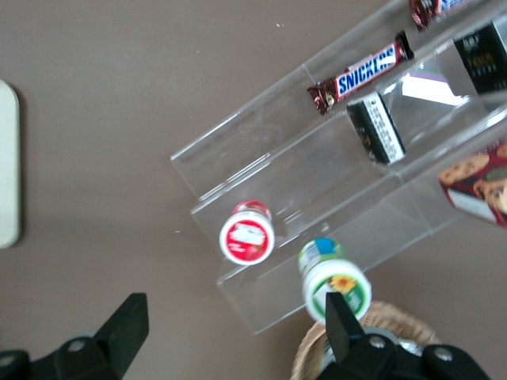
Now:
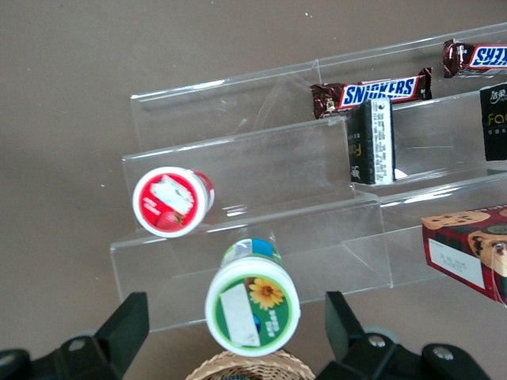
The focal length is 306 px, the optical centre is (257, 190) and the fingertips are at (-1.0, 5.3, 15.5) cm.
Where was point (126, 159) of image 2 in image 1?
[194, 212]
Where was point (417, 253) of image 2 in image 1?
[442, 200]
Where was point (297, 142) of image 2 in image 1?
[316, 146]
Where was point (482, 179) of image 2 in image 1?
[478, 126]
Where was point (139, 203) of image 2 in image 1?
[226, 248]
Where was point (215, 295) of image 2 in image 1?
[311, 297]
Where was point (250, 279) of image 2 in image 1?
[329, 279]
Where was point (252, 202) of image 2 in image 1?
[300, 205]
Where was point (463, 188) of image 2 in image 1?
[463, 138]
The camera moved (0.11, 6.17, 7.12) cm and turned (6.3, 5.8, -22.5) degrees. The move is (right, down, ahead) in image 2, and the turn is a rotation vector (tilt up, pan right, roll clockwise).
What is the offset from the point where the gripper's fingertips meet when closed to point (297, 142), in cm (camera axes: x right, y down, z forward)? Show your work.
Same point in image 1: (316, 146)
Lens distortion: small
With the camera's turn undone = (316, 146) rotated by (-6.3, -5.8, 22.5) degrees = (290, 199)
Parallax in y = 199 - 142 = 57 px
Pixels from centre = 199 - 190 = 9 px
Depth = (focal length · move down - pixels from centre · move ahead) / parallax = (306 · 6.17 - 9 · 7.12) / 57 = (1888.02 - 64.08) / 57 = 1823.94 / 57 = 32.0 cm
Right of the camera = (x - centre x) · depth / focal length = (297 - 257) · 32.0 / 306 = 4.2 cm
Down from the camera = (y - centre y) · depth / focal length = (142 - 190) · 32.0 / 306 = -5.0 cm
From the fingertips = (right, down, depth) - fingertips = (4.2, -5.0, 32.0) - (-1.0, 5.3, 15.5) = (5.2, -10.3, 16.5) cm
Is that point where the fingertips would close? no
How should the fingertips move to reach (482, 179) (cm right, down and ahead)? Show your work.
Same point in image 1: (478, 126)
Lens distortion: small
With the camera's turn undone = (478, 126) rotated by (-6.3, -5.8, 22.5) degrees = (435, 240)
Parallax in y = 240 - 179 = 61 px
Pixels from centre = 240 - 190 = 50 px
Depth = (focal length · move down - pixels from centre · move ahead) / parallax = (306 · 6.17 - 50 · 7.12) / 61 = (1888.02 - 356) / 61 = 1532.02 / 61 = 25.1 cm
Right of the camera ≈ 18.7 cm
Down from the camera ≈ -0.9 cm
From the fingertips = (right, down, depth) - fingertips = (18.7, -0.9, 25.1) - (-1.0, 5.3, 15.5) = (19.7, -6.2, 9.6) cm
Is that point where the fingertips would close? no
